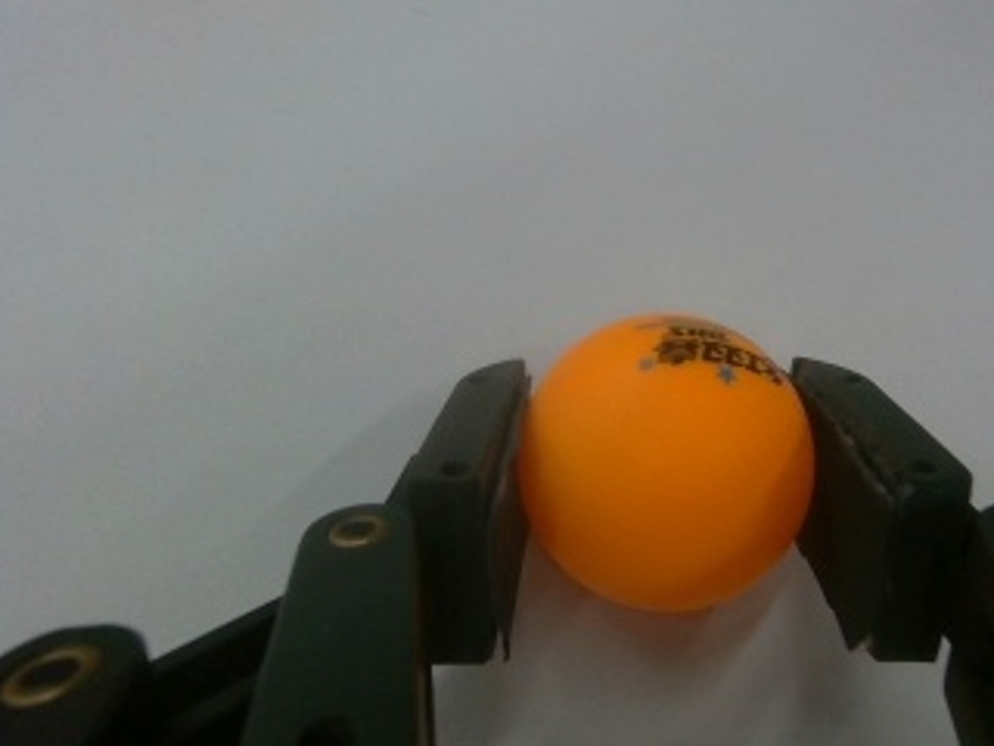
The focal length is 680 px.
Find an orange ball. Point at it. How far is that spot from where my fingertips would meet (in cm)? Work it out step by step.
Where the fingertips would meet: pixel (651, 417), depth ≈ 11.4 cm
Orange ball: pixel (669, 439), depth ≈ 6.6 cm
Ahead = object depth - fingertip depth = 6.6 - 11.4 = -4.8 cm
Right of the fingertips ≈ -0.2 cm
Down from the fingertips ≈ -0.1 cm
Distance = √(ahead² + right² + down²) = √((-4.8)² + (-0.2)² + (-0.1)²) = 4.8 cm
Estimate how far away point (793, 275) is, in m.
0.144
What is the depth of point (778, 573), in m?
0.108
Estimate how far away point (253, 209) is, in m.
0.139
